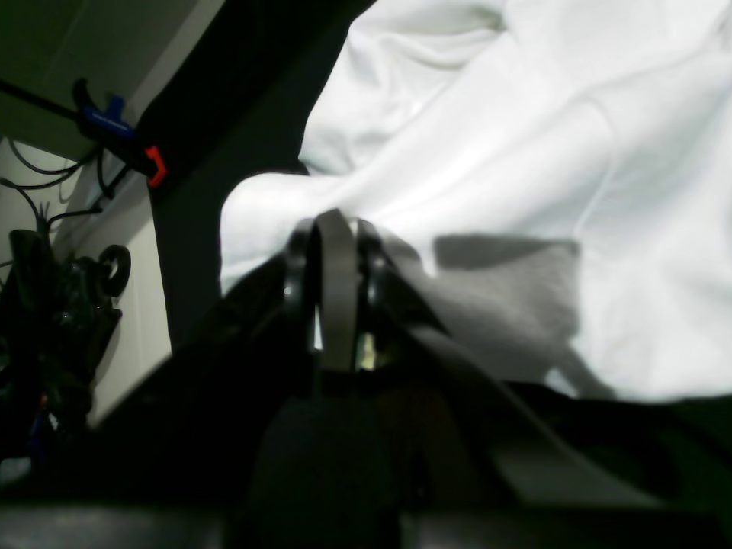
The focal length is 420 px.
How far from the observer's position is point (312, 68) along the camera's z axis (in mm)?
362

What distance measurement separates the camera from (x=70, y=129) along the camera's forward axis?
60.2cm

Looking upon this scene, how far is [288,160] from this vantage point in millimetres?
361

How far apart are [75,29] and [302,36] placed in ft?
1.101

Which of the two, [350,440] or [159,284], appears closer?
[350,440]

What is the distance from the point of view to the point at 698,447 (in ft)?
0.543

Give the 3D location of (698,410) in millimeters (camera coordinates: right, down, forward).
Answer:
(124, 51, 164)

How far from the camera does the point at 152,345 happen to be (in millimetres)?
446

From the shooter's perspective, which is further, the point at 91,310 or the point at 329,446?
the point at 91,310

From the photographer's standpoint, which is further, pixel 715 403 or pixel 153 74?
pixel 153 74

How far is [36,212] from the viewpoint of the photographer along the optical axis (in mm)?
770

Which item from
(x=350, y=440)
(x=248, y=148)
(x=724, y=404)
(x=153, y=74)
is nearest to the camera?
(x=724, y=404)

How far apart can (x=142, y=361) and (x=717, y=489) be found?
19.05 inches

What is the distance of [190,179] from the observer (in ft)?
1.517

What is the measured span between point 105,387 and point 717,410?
22.59 inches

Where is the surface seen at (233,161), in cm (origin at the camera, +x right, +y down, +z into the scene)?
(-13.6, -11.6, 41.6)

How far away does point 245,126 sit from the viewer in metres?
0.414

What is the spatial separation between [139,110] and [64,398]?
406 mm

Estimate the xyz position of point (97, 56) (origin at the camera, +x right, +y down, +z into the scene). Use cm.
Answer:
(-36.0, -29.3, 52.6)

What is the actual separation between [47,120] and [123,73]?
0.143 m

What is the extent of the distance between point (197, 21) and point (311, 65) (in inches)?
10.43

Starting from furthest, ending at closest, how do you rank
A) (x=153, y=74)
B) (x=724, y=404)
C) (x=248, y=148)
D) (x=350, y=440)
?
(x=153, y=74)
(x=248, y=148)
(x=350, y=440)
(x=724, y=404)

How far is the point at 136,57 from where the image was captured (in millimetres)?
547
